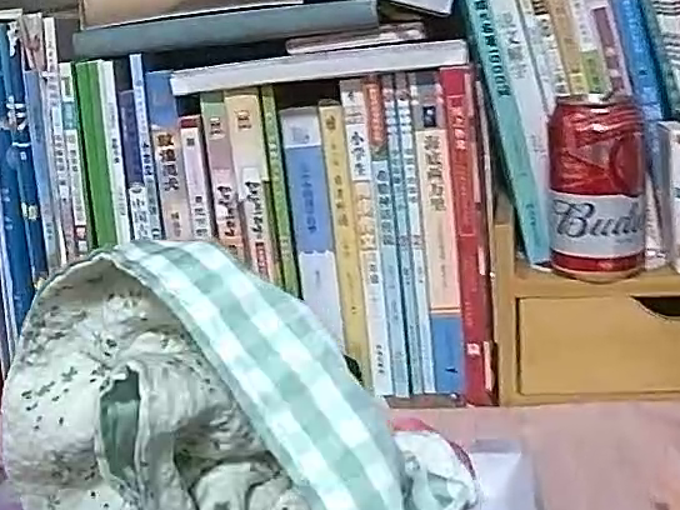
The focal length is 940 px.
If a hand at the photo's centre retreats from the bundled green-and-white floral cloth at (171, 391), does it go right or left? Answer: right
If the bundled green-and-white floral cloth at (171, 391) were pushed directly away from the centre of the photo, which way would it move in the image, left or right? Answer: left
